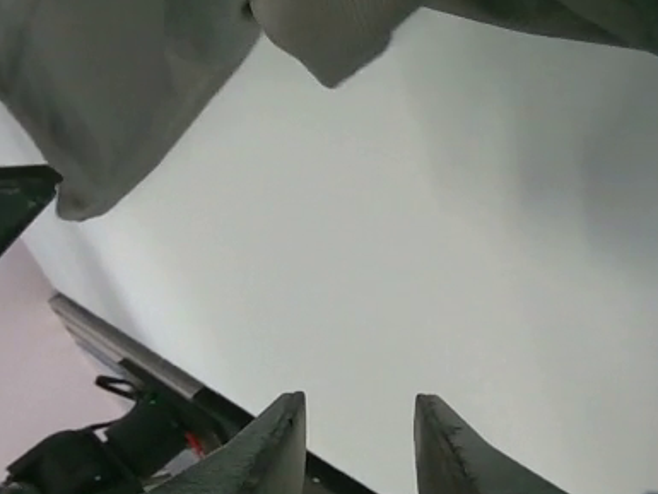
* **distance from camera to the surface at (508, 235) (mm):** 208
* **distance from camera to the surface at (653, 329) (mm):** 184
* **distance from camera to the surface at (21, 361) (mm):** 825
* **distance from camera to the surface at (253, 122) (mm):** 287
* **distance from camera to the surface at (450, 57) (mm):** 184
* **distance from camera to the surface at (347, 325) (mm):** 330
